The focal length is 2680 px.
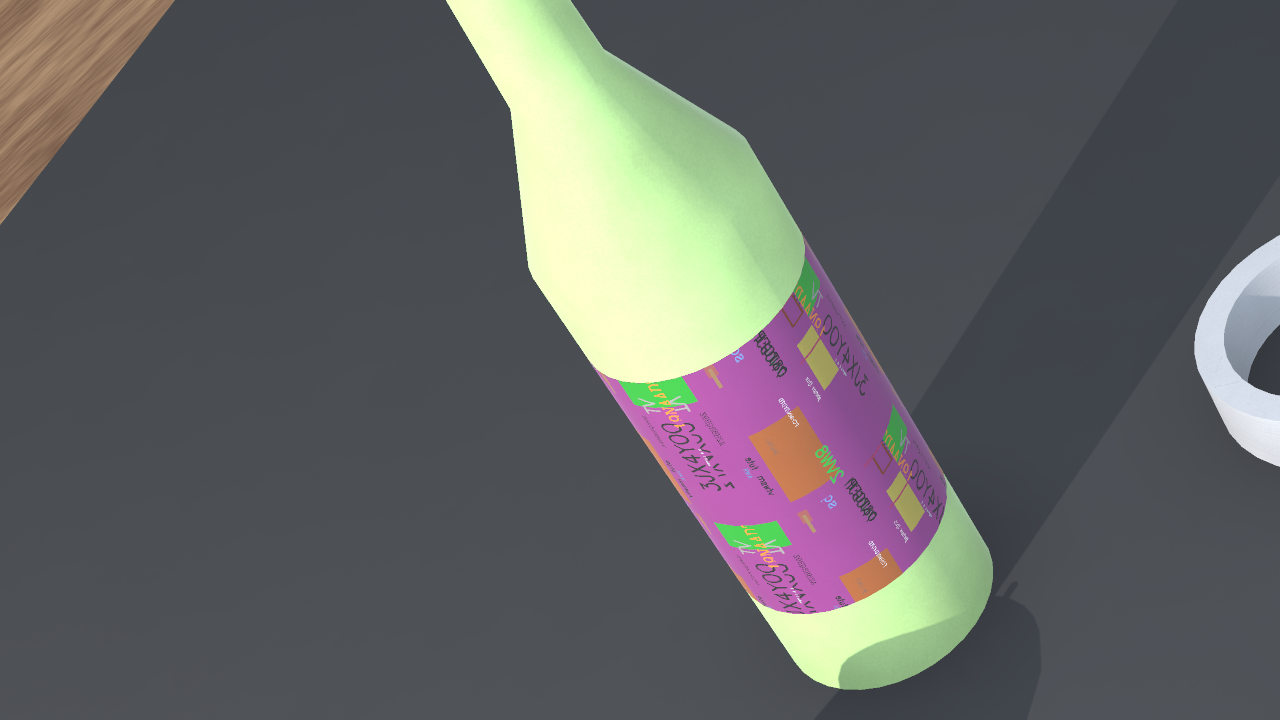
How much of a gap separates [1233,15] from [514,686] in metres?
0.38

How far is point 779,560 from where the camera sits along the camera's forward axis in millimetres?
846

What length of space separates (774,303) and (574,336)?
0.06 metres

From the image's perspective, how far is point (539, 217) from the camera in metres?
0.78

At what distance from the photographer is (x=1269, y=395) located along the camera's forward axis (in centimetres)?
85.8

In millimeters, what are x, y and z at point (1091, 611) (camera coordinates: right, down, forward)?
(145, 81, 862)

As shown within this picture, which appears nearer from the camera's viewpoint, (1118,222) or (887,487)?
(887,487)

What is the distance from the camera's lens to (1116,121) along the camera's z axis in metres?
1.04

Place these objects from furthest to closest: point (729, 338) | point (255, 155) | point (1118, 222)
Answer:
point (255, 155) > point (1118, 222) > point (729, 338)

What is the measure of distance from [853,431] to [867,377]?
0.02m

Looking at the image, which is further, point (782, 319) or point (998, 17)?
point (998, 17)

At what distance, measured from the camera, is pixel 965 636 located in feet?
2.89

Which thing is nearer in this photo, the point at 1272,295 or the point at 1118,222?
the point at 1272,295

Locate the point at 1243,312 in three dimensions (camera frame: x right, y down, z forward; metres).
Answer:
(0.202, -0.016, 0.900)

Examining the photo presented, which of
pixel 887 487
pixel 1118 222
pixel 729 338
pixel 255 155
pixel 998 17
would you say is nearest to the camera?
pixel 729 338

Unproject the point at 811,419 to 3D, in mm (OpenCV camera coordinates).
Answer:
(52, 18, 814)

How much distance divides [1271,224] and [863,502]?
0.701 feet

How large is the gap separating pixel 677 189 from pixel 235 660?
374 millimetres

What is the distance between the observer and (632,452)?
1032 millimetres

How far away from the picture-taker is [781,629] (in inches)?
34.71

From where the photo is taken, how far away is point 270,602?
107.4cm

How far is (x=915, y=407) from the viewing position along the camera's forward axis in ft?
3.19

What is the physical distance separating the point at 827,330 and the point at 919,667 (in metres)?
0.13
